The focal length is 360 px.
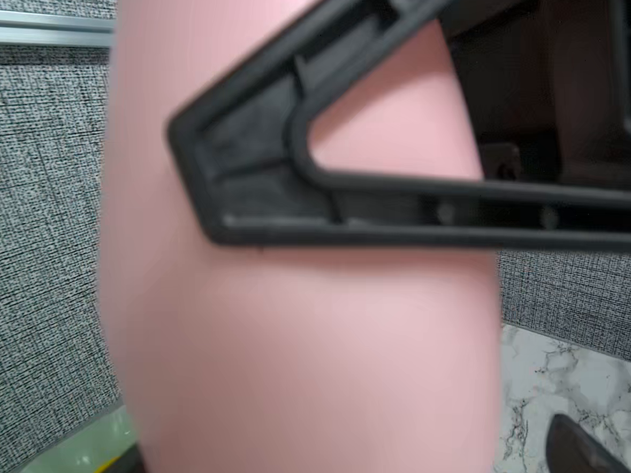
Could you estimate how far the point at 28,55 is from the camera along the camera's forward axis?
0.441 meters

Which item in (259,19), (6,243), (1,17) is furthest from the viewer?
(6,243)

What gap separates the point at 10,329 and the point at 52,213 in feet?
0.457

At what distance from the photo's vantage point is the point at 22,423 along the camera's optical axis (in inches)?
20.34

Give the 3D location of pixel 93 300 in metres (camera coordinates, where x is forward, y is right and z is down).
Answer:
(0.551, -0.310, 0.084)

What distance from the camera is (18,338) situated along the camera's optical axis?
49.5cm

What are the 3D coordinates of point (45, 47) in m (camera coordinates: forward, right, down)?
(0.450, -0.310, -0.206)

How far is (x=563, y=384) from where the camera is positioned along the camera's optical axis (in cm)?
47.5

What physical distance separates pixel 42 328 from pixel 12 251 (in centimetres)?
10.4

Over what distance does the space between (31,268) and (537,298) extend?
774 mm

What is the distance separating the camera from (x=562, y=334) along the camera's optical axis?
610 mm

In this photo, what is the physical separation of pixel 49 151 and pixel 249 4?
532 millimetres

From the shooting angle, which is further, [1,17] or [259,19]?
[1,17]

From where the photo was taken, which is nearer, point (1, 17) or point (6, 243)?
point (1, 17)

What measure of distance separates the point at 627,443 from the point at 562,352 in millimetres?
147

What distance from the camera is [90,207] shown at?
0.526 m

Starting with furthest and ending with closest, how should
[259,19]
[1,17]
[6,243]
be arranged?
[6,243] > [1,17] > [259,19]

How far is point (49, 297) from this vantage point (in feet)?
1.675

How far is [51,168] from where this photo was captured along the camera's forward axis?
482mm

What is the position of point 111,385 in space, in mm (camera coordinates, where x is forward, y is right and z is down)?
(592, -306, 212)

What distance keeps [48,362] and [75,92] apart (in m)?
0.333

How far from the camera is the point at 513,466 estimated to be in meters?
0.390
